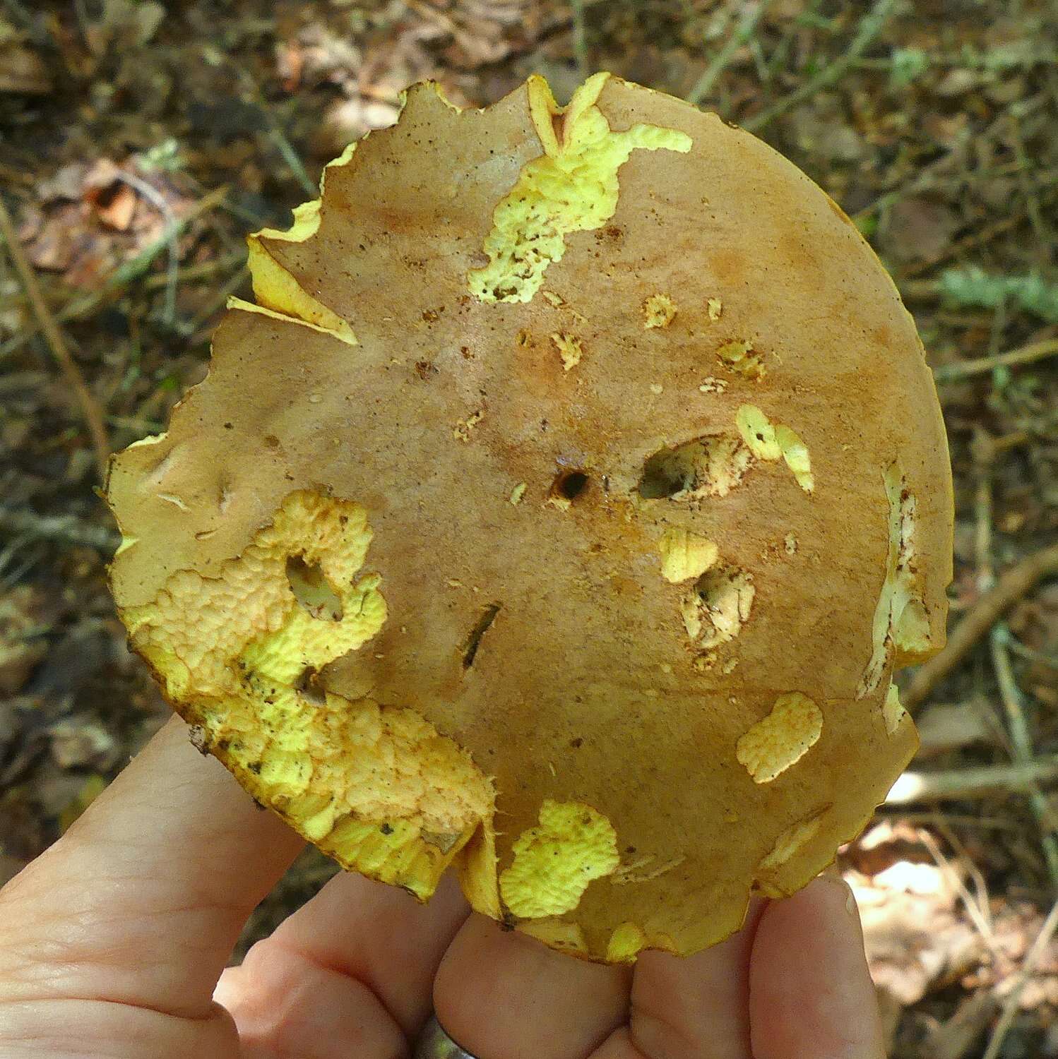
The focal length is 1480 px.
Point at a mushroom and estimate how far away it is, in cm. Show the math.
Pixel: (551, 518)
Edges: (527, 86), (583, 956)
Span in pixels = sqrt((583 - 527)^2 + (956 - 86)^2) = 872 px
Real span ≈ 11.0 cm
Depth = focal length * real span / span in pixels = 1480 * 11.0 / 872 = 18.7 cm
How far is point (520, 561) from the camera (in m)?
0.182
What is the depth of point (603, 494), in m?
0.184
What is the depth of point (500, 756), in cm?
18.4
